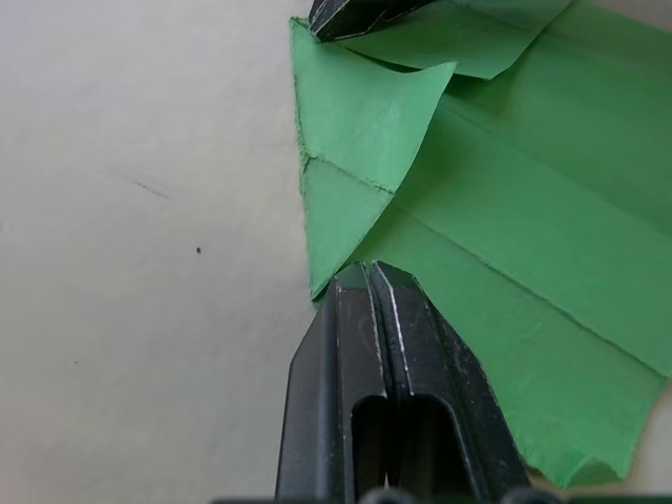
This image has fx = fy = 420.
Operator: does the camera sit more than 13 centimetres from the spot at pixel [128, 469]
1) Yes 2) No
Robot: 2
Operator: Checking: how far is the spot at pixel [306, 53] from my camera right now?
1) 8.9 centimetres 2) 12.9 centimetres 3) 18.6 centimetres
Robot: 2
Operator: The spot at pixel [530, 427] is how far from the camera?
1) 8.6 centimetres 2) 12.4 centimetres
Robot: 1
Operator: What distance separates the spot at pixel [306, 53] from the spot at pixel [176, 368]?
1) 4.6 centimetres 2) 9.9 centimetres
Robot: 2
